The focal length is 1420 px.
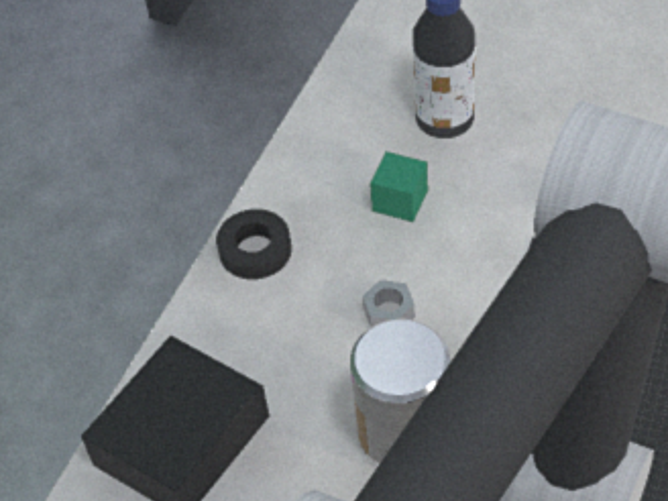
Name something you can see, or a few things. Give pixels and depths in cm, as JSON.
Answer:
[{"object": "block", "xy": [400, 186], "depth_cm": 123.6}]

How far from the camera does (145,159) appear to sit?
8.377 ft

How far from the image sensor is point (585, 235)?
71.1cm

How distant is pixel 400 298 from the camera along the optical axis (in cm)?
119.7

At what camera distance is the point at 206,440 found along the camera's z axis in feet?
3.547

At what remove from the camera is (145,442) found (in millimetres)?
1084

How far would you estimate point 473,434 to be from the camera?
0.678 metres

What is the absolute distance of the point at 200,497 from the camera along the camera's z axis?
1099mm

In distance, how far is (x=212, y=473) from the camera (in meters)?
1.099

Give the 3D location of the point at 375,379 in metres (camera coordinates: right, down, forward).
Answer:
(0.030, 0.094, 1.030)

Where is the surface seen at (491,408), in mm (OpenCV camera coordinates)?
(76, 76, 682)
